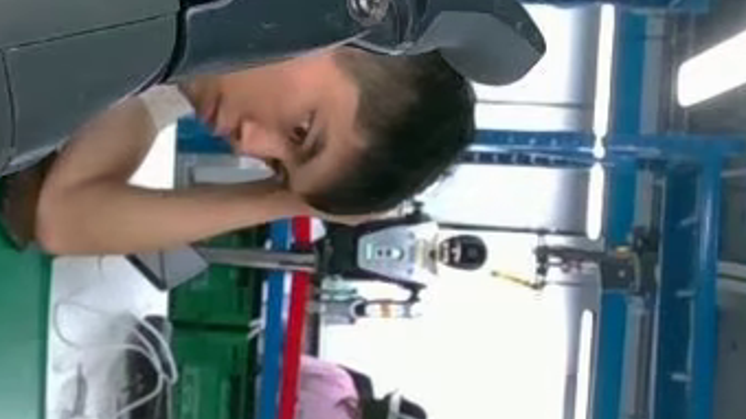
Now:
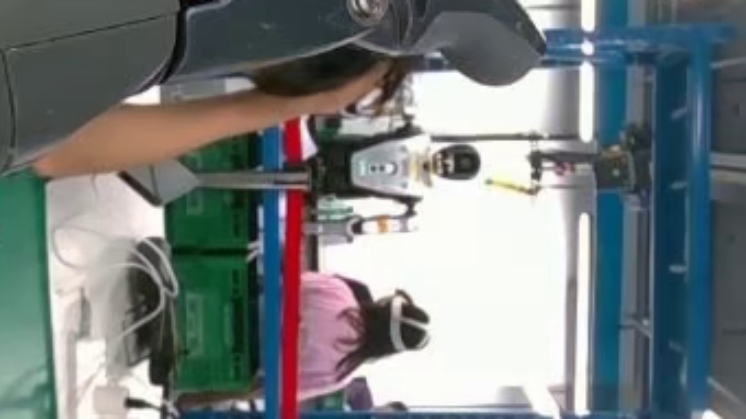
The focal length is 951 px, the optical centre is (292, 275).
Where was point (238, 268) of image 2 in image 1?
[238, 345]
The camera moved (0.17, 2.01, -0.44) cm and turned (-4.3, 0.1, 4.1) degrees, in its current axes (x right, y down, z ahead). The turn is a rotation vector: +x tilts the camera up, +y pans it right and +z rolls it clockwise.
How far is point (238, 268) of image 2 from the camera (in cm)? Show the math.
In image 1: (238, 345)
Lens distortion: small
With the camera's turn undone = (238, 345) rotated by (4.3, -0.1, -4.1) degrees = (239, 277)
Shift in y = 277 - 268 = 9 px, too small to triangulate
Estimated depth ≈ 183.6 cm
